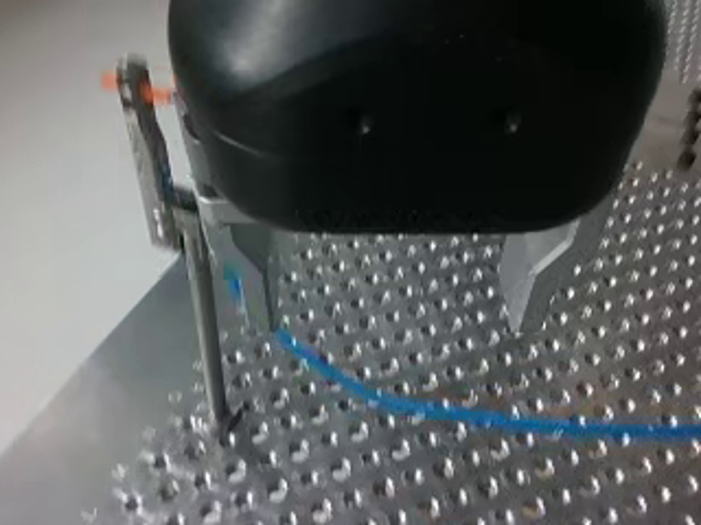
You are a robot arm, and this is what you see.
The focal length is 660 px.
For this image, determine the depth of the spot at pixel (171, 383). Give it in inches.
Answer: Around 12 inches.
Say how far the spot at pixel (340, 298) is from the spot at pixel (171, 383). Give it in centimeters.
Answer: Around 10 centimeters.
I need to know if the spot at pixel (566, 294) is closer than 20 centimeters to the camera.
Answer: No.
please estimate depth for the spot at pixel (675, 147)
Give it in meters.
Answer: Around 0.47 meters.
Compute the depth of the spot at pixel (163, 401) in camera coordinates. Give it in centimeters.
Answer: Around 30 centimeters.
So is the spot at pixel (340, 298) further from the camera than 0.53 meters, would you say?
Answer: No.
